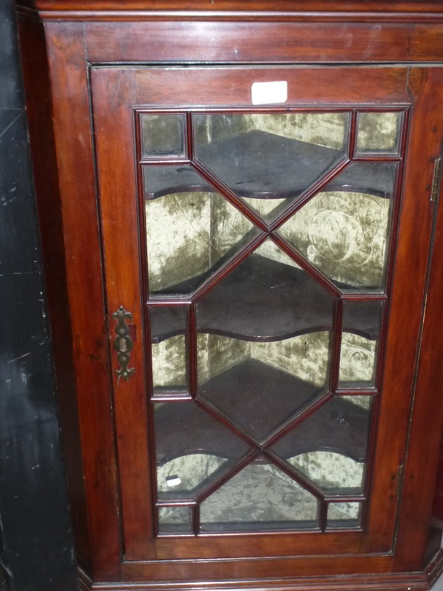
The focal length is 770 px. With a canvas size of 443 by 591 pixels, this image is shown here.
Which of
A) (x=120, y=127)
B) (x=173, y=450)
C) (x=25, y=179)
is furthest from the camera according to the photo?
(x=173, y=450)

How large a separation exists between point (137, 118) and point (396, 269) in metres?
0.53

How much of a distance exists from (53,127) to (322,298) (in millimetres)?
574

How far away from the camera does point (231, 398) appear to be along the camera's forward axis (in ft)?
5.13

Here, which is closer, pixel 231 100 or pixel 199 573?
pixel 231 100

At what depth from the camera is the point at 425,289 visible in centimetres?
143

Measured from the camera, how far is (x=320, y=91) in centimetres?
127

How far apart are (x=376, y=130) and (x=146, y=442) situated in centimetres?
74

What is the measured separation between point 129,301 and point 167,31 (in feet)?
1.55

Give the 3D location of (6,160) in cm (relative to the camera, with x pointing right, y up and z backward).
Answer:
(-29, 18, -105)

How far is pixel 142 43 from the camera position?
122cm

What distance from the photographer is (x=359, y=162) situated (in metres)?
1.33

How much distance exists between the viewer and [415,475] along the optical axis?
1.59 metres

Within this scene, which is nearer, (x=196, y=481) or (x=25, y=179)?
(x=25, y=179)

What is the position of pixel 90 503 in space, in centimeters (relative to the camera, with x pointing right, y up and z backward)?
(-27, -43, -158)

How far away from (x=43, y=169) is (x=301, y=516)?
0.91 metres

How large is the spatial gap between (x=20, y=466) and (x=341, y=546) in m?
0.78

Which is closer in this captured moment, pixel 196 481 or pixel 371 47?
pixel 371 47

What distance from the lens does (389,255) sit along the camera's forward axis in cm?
140

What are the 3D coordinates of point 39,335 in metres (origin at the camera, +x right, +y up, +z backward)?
(-0.28, -0.06, -1.18)

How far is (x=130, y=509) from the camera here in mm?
1603

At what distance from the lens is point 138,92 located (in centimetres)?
125

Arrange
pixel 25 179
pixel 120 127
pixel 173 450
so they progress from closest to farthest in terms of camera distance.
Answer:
pixel 25 179 → pixel 120 127 → pixel 173 450
